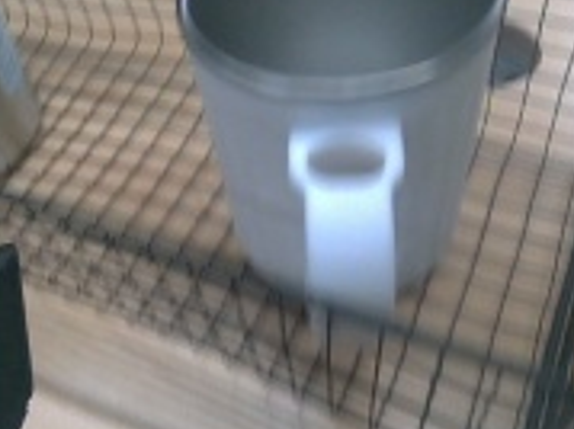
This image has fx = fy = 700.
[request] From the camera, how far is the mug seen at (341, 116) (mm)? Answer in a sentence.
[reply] Its depth is about 165 millimetres.
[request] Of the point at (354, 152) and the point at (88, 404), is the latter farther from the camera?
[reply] Yes
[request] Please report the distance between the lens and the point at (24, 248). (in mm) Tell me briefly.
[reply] Somewhere near 273 millimetres.
